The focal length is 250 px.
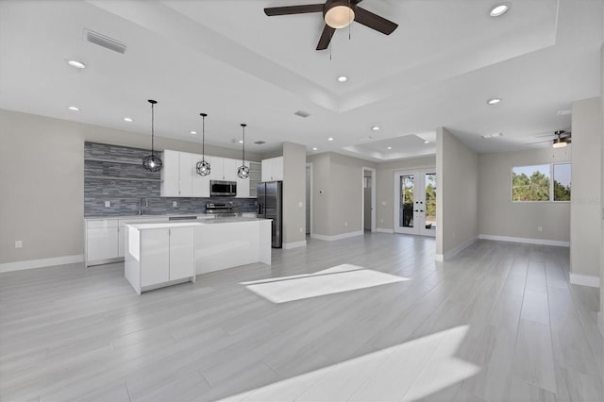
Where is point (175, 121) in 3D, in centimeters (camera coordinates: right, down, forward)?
(-238, -150, 460)

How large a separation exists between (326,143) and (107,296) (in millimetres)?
5317

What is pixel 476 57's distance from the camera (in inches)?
104

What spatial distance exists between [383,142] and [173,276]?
6.14m

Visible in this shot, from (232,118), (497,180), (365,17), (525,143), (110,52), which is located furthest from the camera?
(497,180)

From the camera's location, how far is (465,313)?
2.65 metres

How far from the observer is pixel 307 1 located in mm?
2107

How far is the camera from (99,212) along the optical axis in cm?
500

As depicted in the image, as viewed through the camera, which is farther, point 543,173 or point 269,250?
point 543,173

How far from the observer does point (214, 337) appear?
2193mm

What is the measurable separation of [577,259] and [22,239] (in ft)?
29.0

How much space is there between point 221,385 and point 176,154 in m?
5.18

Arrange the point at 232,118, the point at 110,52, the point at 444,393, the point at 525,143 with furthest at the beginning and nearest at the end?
the point at 525,143, the point at 232,118, the point at 110,52, the point at 444,393

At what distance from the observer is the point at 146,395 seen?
1.53 m

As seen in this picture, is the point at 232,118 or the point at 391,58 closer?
the point at 391,58

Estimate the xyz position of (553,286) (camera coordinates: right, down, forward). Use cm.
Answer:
(356, 121, 347)

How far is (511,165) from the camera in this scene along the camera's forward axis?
7.21 meters

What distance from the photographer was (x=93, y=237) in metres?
4.52

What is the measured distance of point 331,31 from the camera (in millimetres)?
2117

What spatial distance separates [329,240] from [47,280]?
234 inches

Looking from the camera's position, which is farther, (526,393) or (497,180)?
(497,180)

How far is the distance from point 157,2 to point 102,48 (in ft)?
2.48

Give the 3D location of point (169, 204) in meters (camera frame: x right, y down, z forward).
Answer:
(-3.19, 0.08, 5.89)
